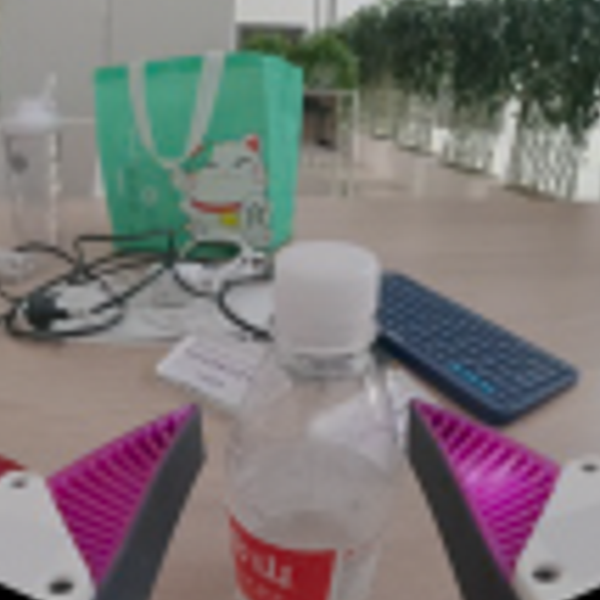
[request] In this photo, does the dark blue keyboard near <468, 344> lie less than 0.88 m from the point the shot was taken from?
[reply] Yes
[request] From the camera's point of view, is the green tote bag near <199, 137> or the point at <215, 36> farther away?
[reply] The point at <215, 36>
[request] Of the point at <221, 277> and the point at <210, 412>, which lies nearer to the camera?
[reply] The point at <210, 412>
